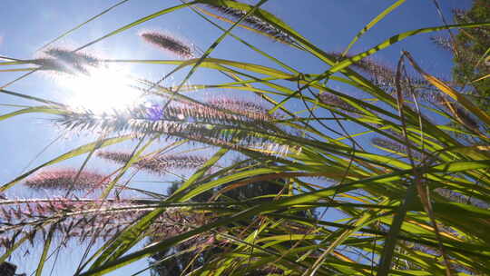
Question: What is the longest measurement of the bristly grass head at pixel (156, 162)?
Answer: approximately 0.108 m

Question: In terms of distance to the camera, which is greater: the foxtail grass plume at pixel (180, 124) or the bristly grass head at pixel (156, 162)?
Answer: the bristly grass head

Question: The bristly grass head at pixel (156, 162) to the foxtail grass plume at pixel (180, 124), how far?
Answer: approximately 0.206 m

